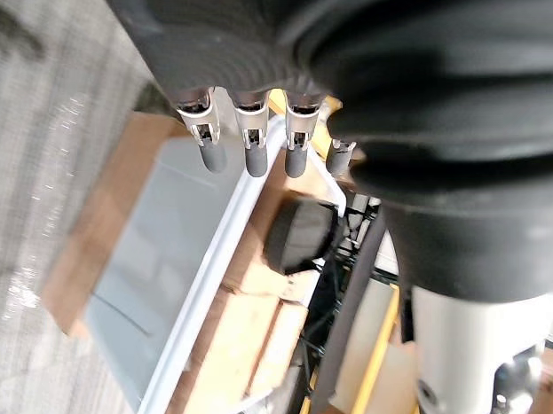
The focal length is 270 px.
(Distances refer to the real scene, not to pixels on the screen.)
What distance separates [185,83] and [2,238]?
698 millimetres

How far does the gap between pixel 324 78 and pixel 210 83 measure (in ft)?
0.141

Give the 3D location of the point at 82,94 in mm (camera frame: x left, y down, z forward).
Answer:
(417, -242, 601)

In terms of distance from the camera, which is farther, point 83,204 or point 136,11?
point 83,204

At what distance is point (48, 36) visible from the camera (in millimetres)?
538

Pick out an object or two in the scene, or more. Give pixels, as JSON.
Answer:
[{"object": "dark housing", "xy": [300, 235]}]

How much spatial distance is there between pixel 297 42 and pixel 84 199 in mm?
741

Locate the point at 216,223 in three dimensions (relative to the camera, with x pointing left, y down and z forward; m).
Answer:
(0.089, 0.026, 0.404)

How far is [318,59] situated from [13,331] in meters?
0.859

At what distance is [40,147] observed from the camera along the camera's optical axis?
0.565 m

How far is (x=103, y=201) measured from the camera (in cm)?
61.1

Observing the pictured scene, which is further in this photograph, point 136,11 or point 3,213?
point 3,213

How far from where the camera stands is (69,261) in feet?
1.972

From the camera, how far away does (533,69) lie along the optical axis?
4.0 centimetres

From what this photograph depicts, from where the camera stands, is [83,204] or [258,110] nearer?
[258,110]

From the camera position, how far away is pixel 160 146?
577 millimetres

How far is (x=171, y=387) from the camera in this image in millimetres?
359

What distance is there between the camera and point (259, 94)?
119mm
